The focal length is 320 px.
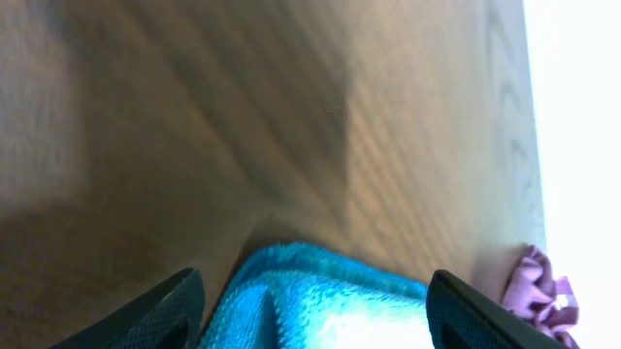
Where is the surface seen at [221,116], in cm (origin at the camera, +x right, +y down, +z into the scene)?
(-3.2, -2.0, 11.0)

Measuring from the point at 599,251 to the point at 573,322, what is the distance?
345mm

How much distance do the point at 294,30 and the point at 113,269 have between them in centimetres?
10.7

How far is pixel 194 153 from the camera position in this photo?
0.106m

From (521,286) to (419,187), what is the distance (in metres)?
0.419

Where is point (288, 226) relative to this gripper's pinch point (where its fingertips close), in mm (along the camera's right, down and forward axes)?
(-10, -11, 47)

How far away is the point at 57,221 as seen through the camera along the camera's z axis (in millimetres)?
82

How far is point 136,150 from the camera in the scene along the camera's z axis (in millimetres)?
93

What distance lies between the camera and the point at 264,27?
11.7 cm

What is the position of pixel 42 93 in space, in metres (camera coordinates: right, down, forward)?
(-0.066, -0.020, 0.076)

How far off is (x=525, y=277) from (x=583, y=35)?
1.214 ft

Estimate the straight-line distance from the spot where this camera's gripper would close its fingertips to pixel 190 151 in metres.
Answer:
0.058

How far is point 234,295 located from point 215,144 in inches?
2.26

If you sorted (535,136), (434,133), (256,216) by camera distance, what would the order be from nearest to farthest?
1. (256,216)
2. (434,133)
3. (535,136)

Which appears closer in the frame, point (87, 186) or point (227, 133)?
point (87, 186)

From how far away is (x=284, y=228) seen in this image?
5.53 inches

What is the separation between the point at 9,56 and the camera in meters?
0.071

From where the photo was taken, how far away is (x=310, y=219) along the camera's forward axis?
0.497 feet

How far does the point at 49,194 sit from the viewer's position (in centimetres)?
8.0

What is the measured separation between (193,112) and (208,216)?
0.120 ft

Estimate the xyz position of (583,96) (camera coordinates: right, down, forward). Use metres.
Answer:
(0.379, -0.110, 0.437)

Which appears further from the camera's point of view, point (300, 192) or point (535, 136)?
point (535, 136)

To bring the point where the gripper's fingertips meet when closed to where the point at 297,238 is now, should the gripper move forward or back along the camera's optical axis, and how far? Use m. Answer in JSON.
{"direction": "forward", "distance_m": 0.052}

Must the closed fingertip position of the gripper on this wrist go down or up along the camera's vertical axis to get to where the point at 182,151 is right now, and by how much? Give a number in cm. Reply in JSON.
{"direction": "up", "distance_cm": 4.1}

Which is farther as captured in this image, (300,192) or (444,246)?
(444,246)

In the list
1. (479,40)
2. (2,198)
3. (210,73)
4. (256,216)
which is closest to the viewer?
(2,198)

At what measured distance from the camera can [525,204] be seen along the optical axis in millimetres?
528
